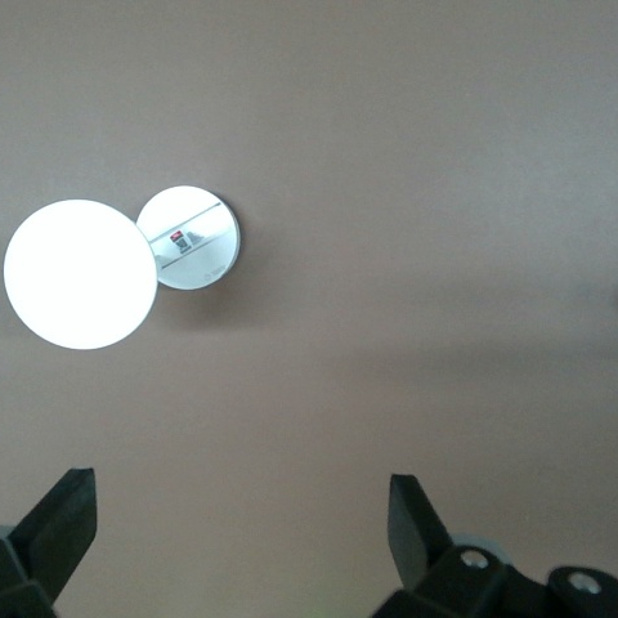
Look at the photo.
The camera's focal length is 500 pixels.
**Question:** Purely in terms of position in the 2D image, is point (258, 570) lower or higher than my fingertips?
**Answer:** Lower

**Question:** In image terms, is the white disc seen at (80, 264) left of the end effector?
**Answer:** Yes

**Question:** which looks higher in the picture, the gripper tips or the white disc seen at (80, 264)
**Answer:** The white disc seen at (80, 264)

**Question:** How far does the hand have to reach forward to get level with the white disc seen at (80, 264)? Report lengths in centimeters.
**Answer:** 23.4

